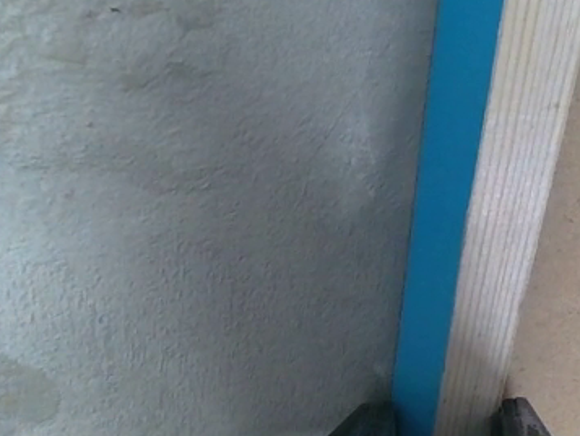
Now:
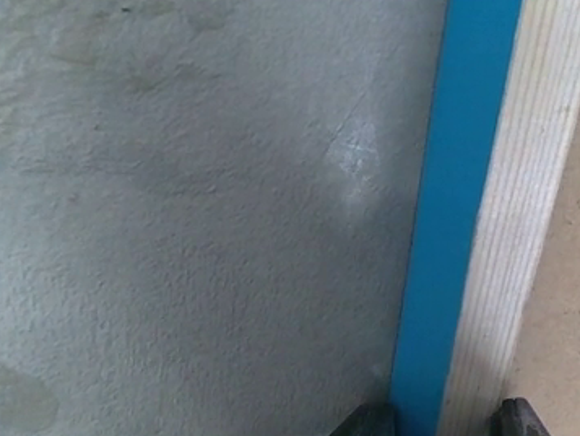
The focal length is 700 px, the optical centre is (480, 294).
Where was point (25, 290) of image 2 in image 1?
[24, 283]
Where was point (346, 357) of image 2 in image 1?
[347, 354]
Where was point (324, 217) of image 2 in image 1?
[319, 214]
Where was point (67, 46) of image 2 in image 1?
[58, 45]
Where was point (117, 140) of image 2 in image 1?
[110, 138]
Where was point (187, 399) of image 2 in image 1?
[187, 393]
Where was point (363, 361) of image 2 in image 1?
[363, 360]
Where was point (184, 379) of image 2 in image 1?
[183, 374]
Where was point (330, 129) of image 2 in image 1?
[323, 127]
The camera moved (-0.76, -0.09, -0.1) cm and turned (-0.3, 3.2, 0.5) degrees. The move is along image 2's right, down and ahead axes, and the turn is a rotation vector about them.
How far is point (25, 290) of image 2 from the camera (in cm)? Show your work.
Same point in image 1: (24, 283)
Lens distortion: small
With the camera's turn undone = (24, 283) rotated by (0.3, -3.2, -0.5) degrees = (-34, 283)
Parallax in x = -34 − 25 = -59 px
Pixels from centre = -34 − 480 = -514 px
Depth = (focal length × move right − pixels from centre × move ahead) ÷ parallax = (700 × (-0.76) − (-514) × (-0.1)) ÷ (-59) = (-532 − 51.4) ÷ (-59) = -583.4 ÷ (-59) = 9.9 cm
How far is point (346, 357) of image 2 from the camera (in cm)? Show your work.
Same point in image 1: (347, 354)
Lens distortion: small
With the camera's turn undone = (347, 354) rotated by (0.3, -3.2, -0.5) degrees = (307, 352)
Parallax in x = 307 − 346 = -39 px
Pixels from centre = 307 − 480 = -173 px
Depth = (focal length × move right − pixels from centre × move ahead) ÷ parallax = (700 × (-0.76) − (-173) × (-0.1)) ÷ (-39) = (-532 − 17.3) ÷ (-39) = -549.3 ÷ (-39) = 14.1 cm
